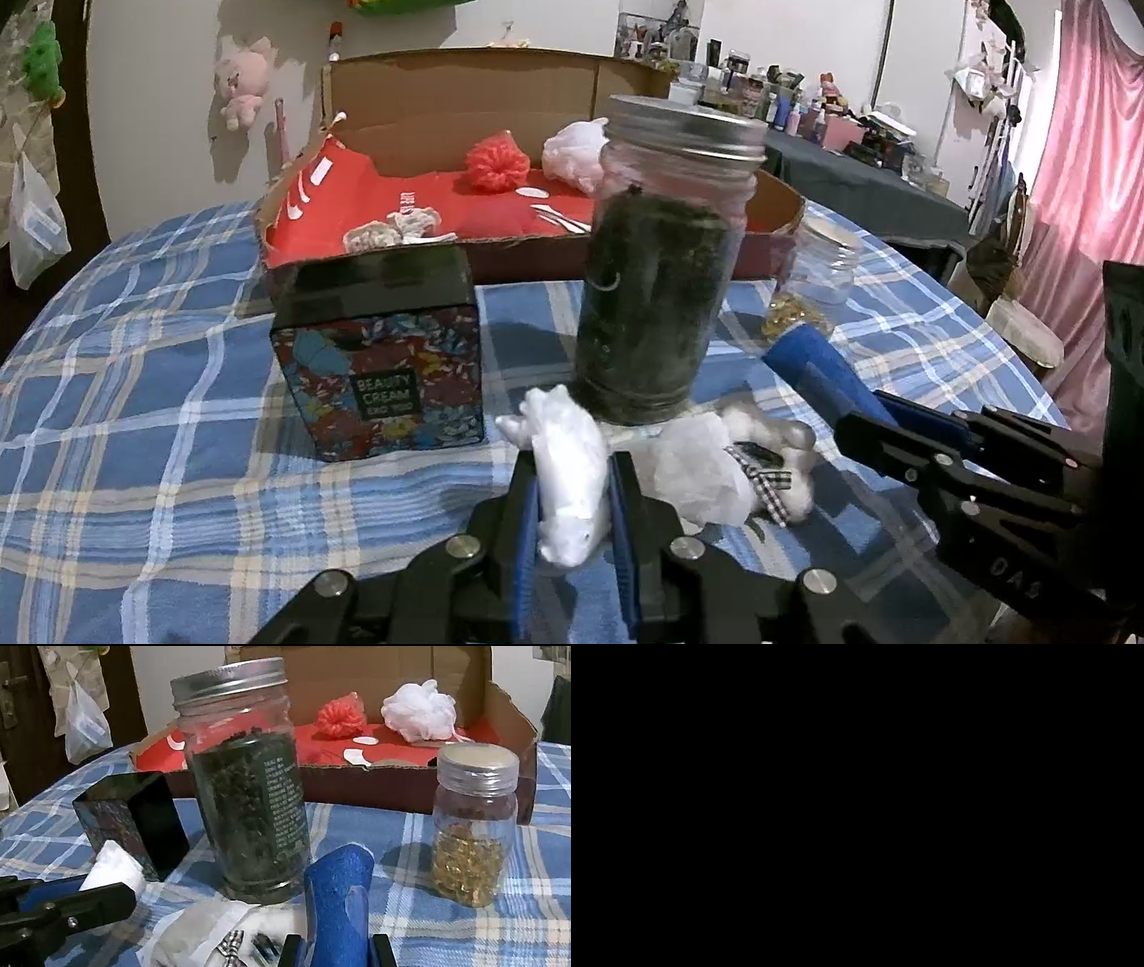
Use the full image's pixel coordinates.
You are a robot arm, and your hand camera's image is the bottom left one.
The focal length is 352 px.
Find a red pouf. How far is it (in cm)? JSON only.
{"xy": [340, 718], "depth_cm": 40.3}
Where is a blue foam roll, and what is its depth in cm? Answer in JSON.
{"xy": [337, 926], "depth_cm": 11.6}
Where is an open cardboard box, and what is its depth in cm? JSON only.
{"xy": [508, 721], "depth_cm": 27.8}
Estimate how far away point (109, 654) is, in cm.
117.6
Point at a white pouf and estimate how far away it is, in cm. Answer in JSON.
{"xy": [420, 710], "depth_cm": 36.8}
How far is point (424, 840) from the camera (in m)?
0.229
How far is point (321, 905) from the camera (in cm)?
12.3
